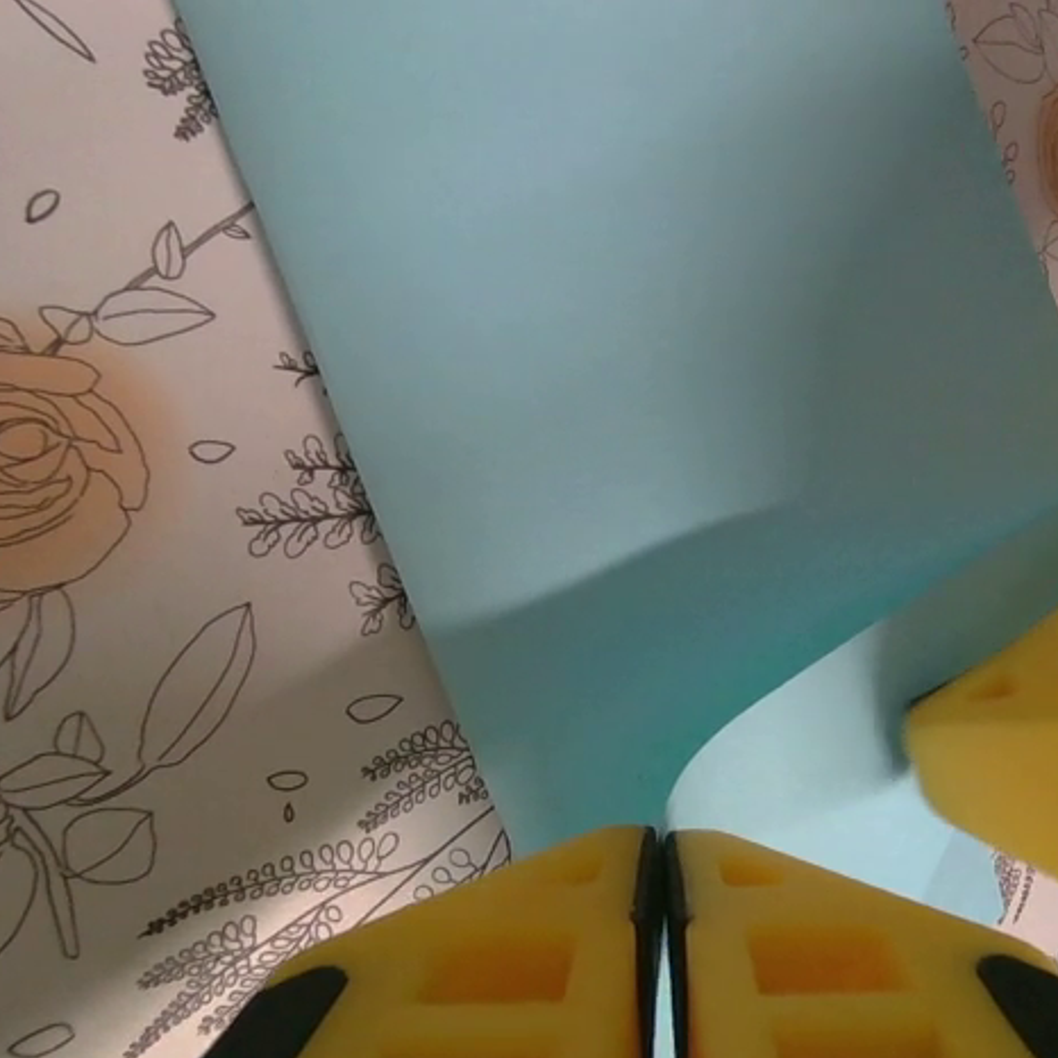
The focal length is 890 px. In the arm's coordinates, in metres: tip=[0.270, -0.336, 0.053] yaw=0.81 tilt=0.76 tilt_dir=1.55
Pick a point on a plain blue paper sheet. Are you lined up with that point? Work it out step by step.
Plain blue paper sheet: pixel (675, 309)
Where the gripper would land if it went straight down: (523, 805)
Offset right in the image ≈ 0.015 m
Offset up in the image ≈ 0.067 m
Image right, in the arm's axes = (cos(yaw), sin(yaw)) = (cos(0.81), sin(0.81)) = (0.689, 0.724)
Image up, in the arm's axes = (-sin(yaw), cos(yaw)) = (-0.724, 0.689)
Move = offset right · image right + offset up · image up = 0.015 · (0.689, 0.724) + 0.067 · (-0.724, 0.689) = (-0.038, 0.057) m
New position = tip + move = (0.270, -0.336) + (-0.038, 0.057) = (0.232, -0.279) m
Distance to move = √((-0.038)² + 0.057²) = 0.069 m
Lined up (within 0.02 m)? 0.069 ≥ 0.02, so no
